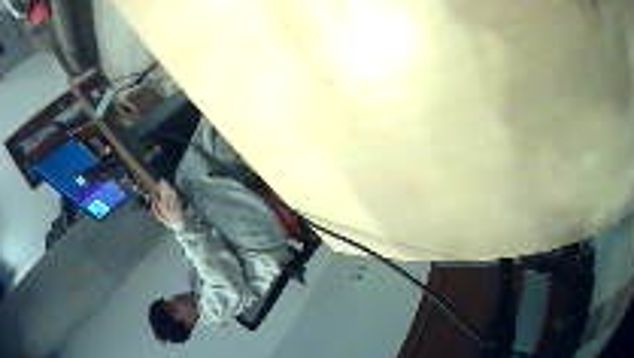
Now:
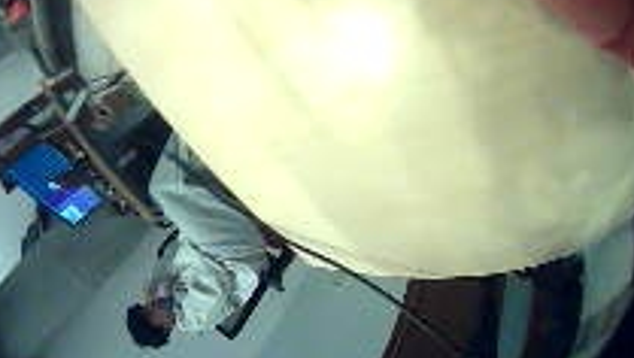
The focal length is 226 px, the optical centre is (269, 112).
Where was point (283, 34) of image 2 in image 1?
[310, 17]
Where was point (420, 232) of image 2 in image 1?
[445, 214]
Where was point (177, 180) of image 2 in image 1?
[202, 172]
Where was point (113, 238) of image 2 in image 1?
[138, 231]
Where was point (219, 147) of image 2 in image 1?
[247, 132]
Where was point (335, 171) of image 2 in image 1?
[361, 152]
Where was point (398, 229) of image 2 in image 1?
[424, 211]
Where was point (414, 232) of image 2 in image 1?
[439, 214]
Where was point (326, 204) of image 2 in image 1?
[352, 187]
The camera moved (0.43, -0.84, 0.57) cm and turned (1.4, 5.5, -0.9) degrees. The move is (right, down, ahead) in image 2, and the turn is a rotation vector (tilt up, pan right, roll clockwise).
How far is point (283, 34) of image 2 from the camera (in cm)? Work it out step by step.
Same point in image 1: (310, 17)
Lens distortion: small
Without the rotation = (310, 17) rotated by (-1.4, -5.5, 0.9) degrees = (289, 25)
Shift in y = 25 − 34 = -9 px, too small to triangulate
Estimated depth ≈ 11.2 cm
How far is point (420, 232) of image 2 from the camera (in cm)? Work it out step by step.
Same point in image 1: (445, 214)
Lens distortion: too large to triangulate
Estimated depth ≈ 14.5 cm
